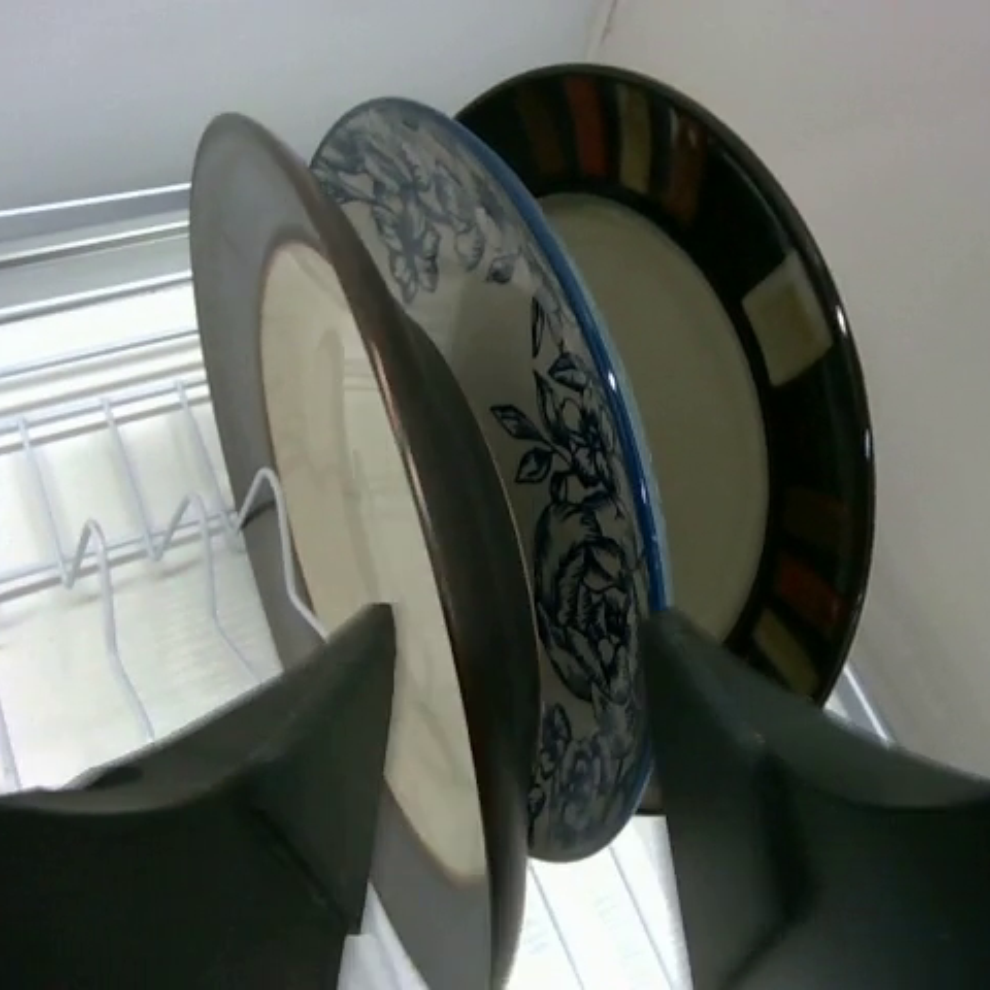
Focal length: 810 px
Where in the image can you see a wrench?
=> not in this picture
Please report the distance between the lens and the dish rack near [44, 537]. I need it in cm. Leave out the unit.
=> 32.2
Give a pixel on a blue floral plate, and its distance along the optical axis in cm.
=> [559, 475], 20.2cm
